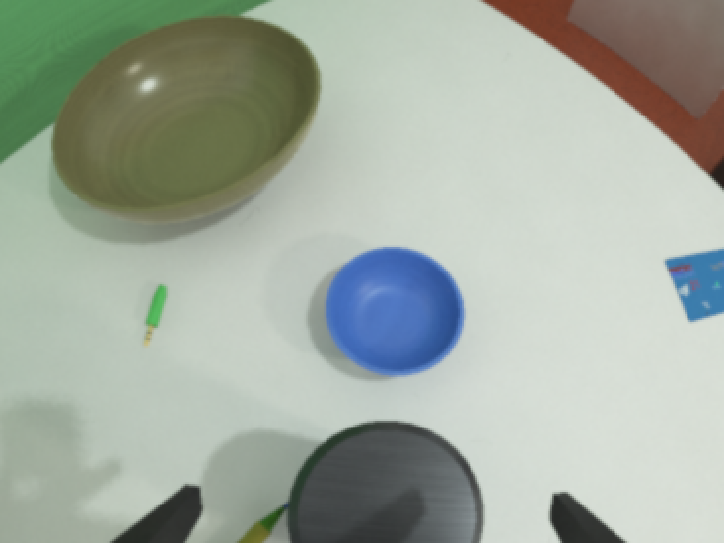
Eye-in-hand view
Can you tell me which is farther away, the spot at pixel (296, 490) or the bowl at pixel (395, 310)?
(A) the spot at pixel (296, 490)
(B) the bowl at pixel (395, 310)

B

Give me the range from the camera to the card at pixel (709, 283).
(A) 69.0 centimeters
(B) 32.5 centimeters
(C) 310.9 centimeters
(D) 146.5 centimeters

B

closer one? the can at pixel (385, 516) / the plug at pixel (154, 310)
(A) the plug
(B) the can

B

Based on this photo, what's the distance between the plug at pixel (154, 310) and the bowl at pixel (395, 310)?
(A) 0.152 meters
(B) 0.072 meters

A

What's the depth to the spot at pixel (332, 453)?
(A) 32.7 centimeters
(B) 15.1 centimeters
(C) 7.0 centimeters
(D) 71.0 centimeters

B

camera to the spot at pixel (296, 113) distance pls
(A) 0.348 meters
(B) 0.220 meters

A

